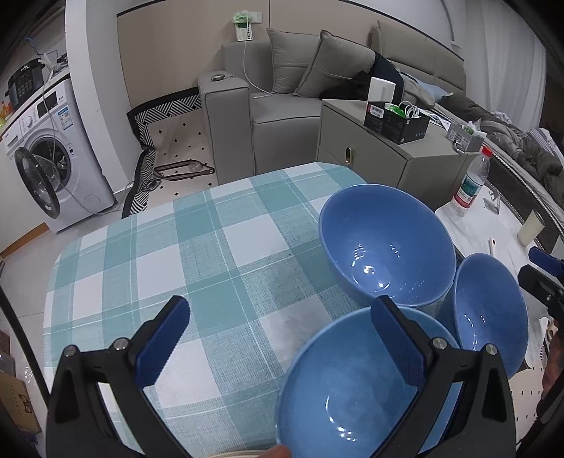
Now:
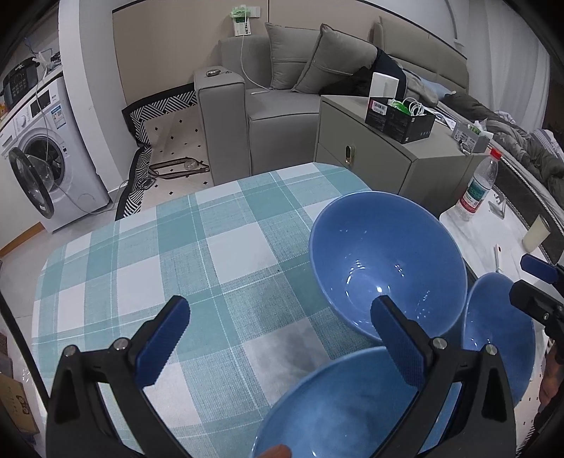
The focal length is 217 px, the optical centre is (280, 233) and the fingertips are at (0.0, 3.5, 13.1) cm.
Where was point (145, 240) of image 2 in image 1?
[164, 231]
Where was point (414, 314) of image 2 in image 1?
[411, 290]
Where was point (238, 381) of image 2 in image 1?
[255, 352]
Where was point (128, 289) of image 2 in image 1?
[149, 274]
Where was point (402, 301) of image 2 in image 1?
[400, 280]
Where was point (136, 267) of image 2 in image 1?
[156, 255]
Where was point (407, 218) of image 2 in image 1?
[402, 207]
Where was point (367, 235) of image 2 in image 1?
[368, 223]
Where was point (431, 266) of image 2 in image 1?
[424, 248]
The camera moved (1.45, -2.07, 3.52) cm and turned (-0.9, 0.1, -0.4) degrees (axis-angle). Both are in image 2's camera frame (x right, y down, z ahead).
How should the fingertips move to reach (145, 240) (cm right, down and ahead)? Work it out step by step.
In image 1: (164, 231)
Lens distortion: too large to triangulate
Estimated depth ≈ 28.5 cm
Right of the camera ≈ -20.7 cm
Down from the camera ≈ 1.1 cm
From the fingertips = (right, down, depth) - fingertips = (-20.7, 1.1, 28.5) - (0.0, 3.5, 13.1) = (-20.7, -2.4, 15.4) cm
Between the fingers? no
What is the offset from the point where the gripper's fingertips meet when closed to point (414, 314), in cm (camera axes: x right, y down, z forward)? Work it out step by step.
In image 1: (411, 290)
Lens distortion: too large to triangulate
Estimated depth ≈ 19.1 cm
Right of the camera ≈ 14.5 cm
Down from the camera ≈ 8.8 cm
From the fingertips = (right, down, depth) - fingertips = (14.5, 8.8, 19.1) - (0.0, 3.5, 13.1) = (14.5, 5.3, 6.0) cm
Between the fingers? no
